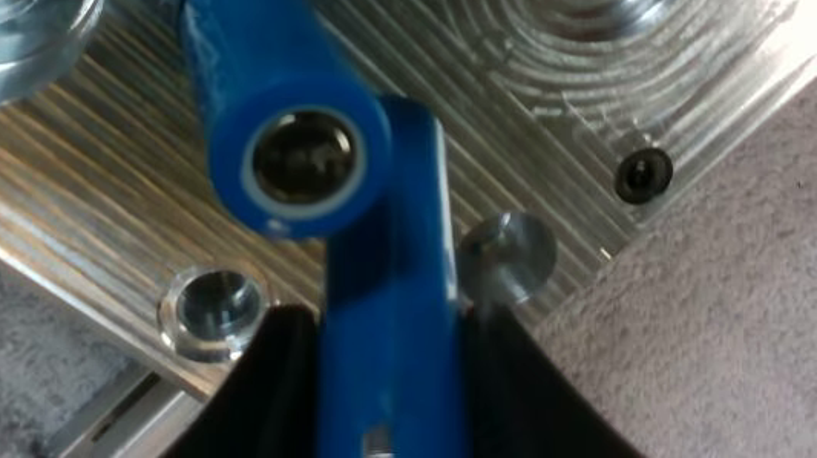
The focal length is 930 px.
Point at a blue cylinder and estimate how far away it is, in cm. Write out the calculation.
Position in the image: (298, 132)
Opposite edges: (200, 114), (357, 79)
Size in pixels = sqrt((357 - 200)**2 + (114 - 79)**2) = 161 px
True size ~ 1.7 cm
Distance = focal length * true size / size in pixels = 930 * 1.7 / 161 = 9.8 cm
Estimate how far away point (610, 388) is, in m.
0.254
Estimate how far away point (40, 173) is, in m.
0.131
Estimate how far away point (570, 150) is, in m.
0.150
